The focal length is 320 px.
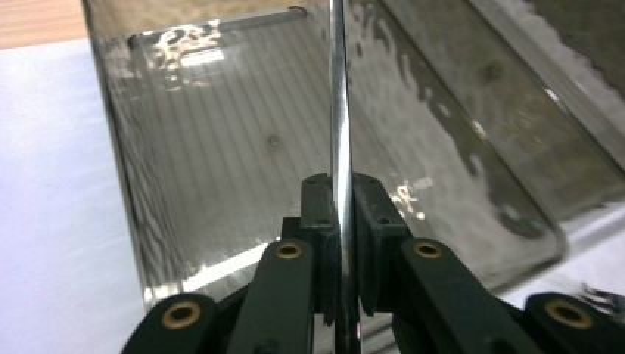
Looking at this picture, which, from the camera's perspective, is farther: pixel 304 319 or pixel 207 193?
pixel 207 193

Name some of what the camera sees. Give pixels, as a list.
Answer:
- thin metal chopstick [339,111]

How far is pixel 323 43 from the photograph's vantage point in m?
0.27

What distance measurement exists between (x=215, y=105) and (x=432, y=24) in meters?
0.16

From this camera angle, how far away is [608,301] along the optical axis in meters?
0.20

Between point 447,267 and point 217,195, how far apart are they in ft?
0.52

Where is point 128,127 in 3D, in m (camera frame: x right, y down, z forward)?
(-0.089, -0.024, 0.155)

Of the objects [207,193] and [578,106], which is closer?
[207,193]

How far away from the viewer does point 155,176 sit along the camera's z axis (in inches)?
7.45

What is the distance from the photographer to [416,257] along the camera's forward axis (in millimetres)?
68

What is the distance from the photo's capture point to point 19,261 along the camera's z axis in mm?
169

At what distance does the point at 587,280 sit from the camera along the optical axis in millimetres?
204

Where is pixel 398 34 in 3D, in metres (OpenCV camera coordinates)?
(0.049, -0.081, 0.181)

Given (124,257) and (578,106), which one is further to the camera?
(578,106)

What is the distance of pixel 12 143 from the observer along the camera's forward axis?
0.20m

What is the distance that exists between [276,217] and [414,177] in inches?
3.66

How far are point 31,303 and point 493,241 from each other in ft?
0.87

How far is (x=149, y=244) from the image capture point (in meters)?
0.12
